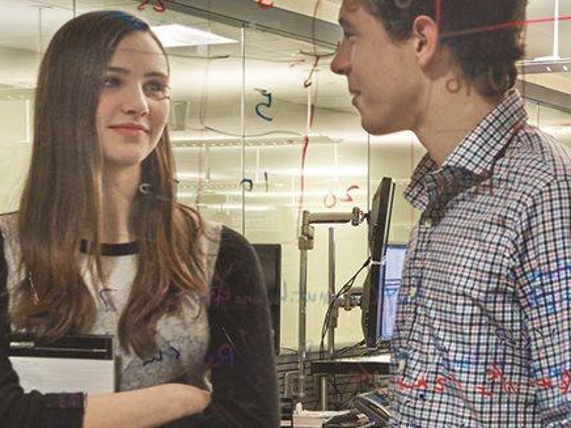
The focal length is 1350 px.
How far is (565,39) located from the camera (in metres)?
1.41

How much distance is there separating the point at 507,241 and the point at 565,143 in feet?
0.61

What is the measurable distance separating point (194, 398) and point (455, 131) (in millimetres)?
475

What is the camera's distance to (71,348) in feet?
5.41

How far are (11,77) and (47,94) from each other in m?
0.23

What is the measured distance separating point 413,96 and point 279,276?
32 cm

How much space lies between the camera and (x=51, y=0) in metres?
1.82

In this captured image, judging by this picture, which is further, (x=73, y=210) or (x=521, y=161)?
(x=73, y=210)

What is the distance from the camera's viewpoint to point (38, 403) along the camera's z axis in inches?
64.6

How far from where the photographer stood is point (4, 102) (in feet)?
6.15

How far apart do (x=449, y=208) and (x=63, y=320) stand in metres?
0.55

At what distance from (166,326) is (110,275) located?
10cm

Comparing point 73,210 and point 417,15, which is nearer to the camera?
point 417,15

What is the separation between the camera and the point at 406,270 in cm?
138

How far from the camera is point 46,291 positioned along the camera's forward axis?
5.45 feet

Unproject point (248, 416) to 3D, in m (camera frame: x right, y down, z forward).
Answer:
(-0.04, 0.24, 1.61)

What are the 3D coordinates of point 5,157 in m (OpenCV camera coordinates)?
(-0.37, -0.07, 1.77)

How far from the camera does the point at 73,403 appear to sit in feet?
5.38

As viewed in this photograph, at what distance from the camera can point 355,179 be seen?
153 centimetres

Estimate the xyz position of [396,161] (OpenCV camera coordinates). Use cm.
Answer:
(12, -6, 148)

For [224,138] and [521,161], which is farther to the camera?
[224,138]
